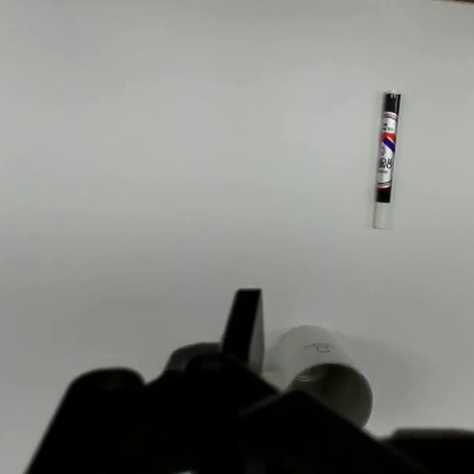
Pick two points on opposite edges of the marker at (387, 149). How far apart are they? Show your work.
True size ≈ 14.9 cm
Edges: (382, 229), (392, 91)
Size in the image = √((392 - 382)² + (229 - 91)²) = 138 px
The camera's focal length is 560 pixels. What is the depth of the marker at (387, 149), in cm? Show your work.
Depth = focal length · true size / size in the image = 560 · 14.9 / 138 = 60.5 cm
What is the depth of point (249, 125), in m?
0.58
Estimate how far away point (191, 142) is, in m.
0.57
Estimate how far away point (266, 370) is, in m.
0.62
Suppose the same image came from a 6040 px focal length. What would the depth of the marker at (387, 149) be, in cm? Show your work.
Depth = focal length · true size / size in the image = 6040 · 14.9 / 138 = 652.1 cm
